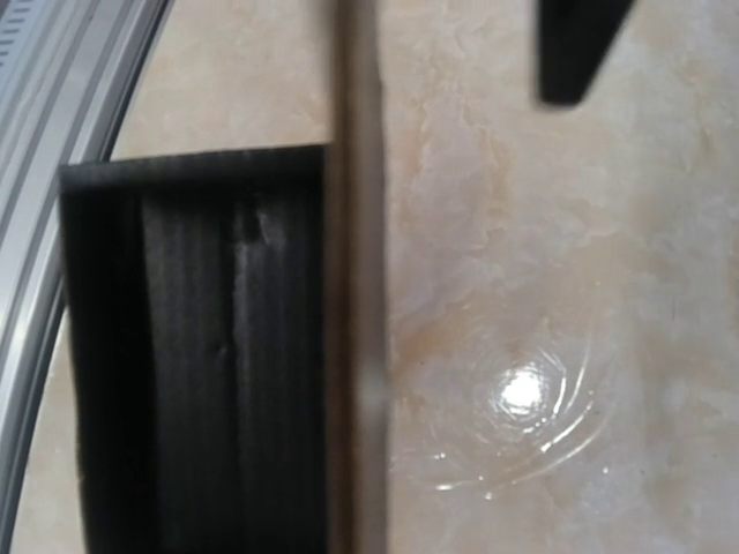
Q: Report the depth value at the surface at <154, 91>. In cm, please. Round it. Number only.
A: 37
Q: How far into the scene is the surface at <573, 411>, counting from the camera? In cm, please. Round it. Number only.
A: 28
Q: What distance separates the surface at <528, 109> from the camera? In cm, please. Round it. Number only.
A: 34
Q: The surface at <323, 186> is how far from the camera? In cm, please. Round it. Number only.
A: 17
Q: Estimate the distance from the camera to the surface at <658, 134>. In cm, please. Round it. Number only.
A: 32
